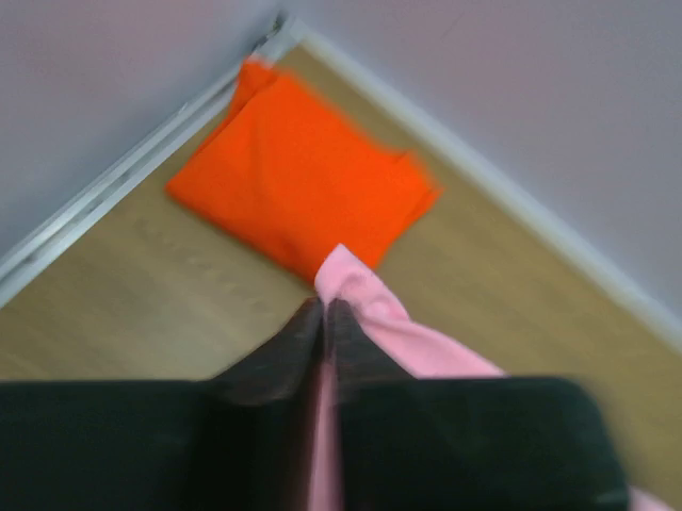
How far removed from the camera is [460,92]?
0.50 m

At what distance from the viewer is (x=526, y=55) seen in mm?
418

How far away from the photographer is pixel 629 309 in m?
0.55

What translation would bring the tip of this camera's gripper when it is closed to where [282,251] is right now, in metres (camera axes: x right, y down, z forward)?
(-0.054, -0.026, 0.260)

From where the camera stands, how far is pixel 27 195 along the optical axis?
391mm

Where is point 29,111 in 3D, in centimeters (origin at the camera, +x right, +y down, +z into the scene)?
(-25.3, -12.1, 33.1)

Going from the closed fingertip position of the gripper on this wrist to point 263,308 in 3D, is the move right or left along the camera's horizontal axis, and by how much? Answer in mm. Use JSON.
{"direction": "left", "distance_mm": 74}

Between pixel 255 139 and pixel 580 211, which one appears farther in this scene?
pixel 580 211

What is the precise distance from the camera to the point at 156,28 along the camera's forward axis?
387mm

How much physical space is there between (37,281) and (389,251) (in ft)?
1.12

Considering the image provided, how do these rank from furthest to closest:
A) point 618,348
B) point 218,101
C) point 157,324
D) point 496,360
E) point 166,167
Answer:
point 618,348
point 218,101
point 166,167
point 157,324
point 496,360

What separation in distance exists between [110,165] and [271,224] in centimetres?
19.3

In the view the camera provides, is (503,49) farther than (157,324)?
Yes

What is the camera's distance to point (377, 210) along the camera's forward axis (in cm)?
43.5

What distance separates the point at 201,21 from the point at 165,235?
233mm

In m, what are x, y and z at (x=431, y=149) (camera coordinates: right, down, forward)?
(0.111, -0.143, 0.531)

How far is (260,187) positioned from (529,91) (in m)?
0.30

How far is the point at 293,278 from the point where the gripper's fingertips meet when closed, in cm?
28.5

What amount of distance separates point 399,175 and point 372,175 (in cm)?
3.2

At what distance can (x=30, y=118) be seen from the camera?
13.28 inches

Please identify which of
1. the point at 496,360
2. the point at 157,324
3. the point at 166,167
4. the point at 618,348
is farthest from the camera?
the point at 618,348

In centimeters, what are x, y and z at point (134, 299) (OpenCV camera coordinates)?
(-19.4, 3.5, 38.4)

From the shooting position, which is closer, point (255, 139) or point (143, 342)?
point (143, 342)

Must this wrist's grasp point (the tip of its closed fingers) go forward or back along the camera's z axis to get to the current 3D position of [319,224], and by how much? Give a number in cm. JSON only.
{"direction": "forward", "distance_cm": 26.1}

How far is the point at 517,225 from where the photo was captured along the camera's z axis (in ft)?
1.76

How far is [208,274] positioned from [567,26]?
0.41m

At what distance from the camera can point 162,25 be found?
0.39 meters
